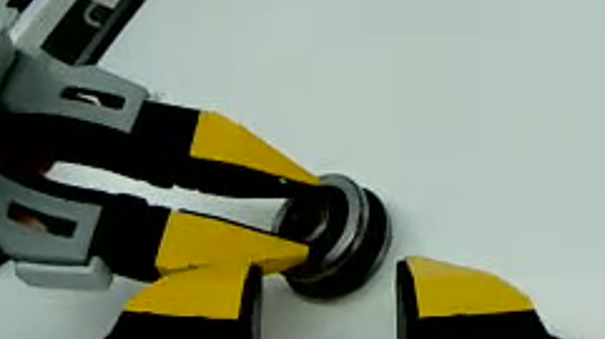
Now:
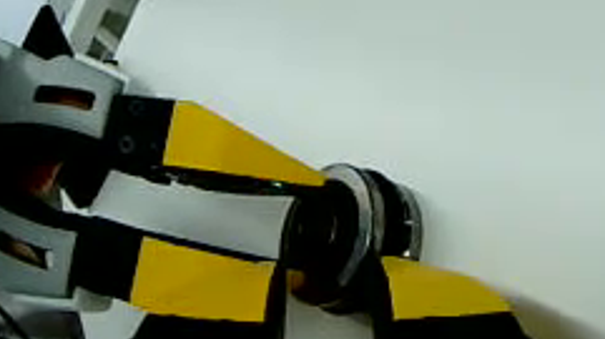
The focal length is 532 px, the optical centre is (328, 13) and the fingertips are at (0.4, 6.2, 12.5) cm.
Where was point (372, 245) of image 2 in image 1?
[351, 245]
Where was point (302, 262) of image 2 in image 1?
[306, 243]
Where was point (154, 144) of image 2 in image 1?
[181, 140]
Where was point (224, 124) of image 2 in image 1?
[242, 130]
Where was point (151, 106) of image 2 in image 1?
[175, 113]
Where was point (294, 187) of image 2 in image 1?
[296, 184]
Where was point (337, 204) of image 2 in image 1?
[330, 203]
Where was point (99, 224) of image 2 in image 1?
[126, 201]
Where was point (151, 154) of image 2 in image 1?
[178, 148]
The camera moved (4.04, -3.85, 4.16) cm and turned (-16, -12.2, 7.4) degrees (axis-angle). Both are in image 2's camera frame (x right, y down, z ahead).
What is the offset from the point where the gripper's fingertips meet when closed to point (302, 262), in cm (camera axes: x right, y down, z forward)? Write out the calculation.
Match in image 1: (306, 243)
Lens distortion: significant, but it mostly cancels in the depth
With the camera's turn undone = (306, 243) rotated by (16, 12.2, -7.4) degrees = (437, 78)
Parallax in y = 78 − 262 = -184 px
Pixels from centre = 78 − 13 = 65 px
Depth = (focal length × move down − pixels from centre × move ahead) / parallax = (532 × (-3.85) − 65 × 4.16) / (-184) = (-2048.2 − 270.4) / (-184) = -2318.6 / (-184) = 12.6 cm
Right of the camera ≈ -0.7 cm
Down from the camera ≈ 6.4 cm
From the fingertips = (right, down, depth) − fingertips = (-0.7, 6.4, 12.6) − (0.4, 6.2, 12.5) = (-1.1, 0.2, 0.1) cm
Between the fingers? yes
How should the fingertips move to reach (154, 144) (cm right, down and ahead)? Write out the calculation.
Match in image 1: (181, 140)
Lens distortion: significant, but it mostly cancels in the depth
With the camera's turn undone = (181, 140) rotated by (16, 12.2, -7.4) degrees = (308, -3)
Parallax in x = 308 − 154 = 154 px
Pixels from centre = 308 − 328 = -20 px
Depth = (focal length × move right − pixels from centre × move ahead) / parallax = (532 × 4.04 − (-20) × 4.16) / 154 = (2149.28 − (-83.2)) / 154 = 2232.48 / 154 = 14.5 cm
Right of the camera ≈ -5.0 cm
Down from the camera ≈ 3.8 cm
From the fingertips = (right, down, depth) − fingertips = (-5.0, 3.8, 14.5) − (0.4, 6.2, 12.5) = (-5.4, -2.4, 2.0) cm
Between the fingers? no
